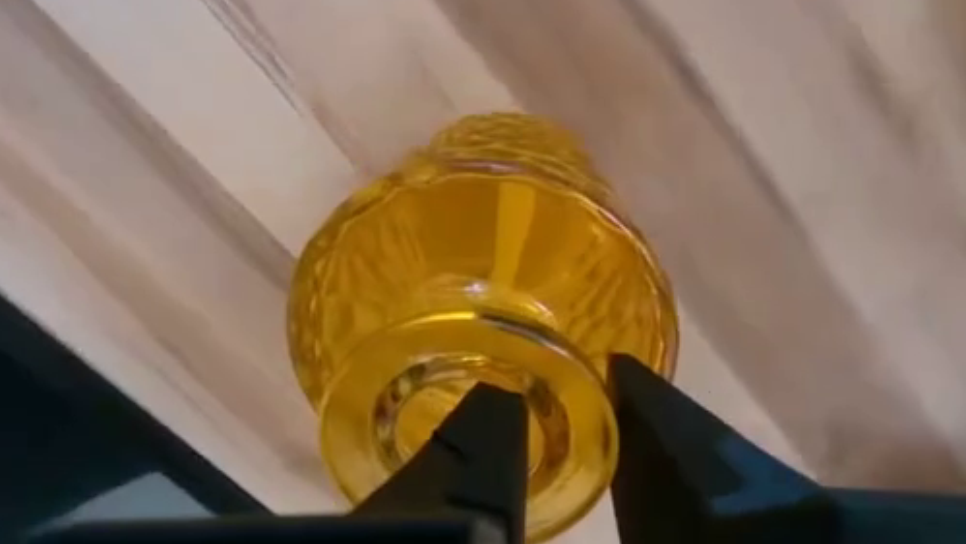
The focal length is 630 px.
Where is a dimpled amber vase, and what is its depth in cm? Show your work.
Pixel: (481, 277)
Edges: (370, 184), (589, 507)
Size in the image = sqrt((589 - 370)^2 + (507 - 184)^2) = 390 px
Actual size ≈ 6.3 cm
Depth = focal length * actual size / size in the image = 630 * 6.3 / 390 = 10.2 cm
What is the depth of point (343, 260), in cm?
10.9
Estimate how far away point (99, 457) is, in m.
0.247
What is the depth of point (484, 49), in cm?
17.1
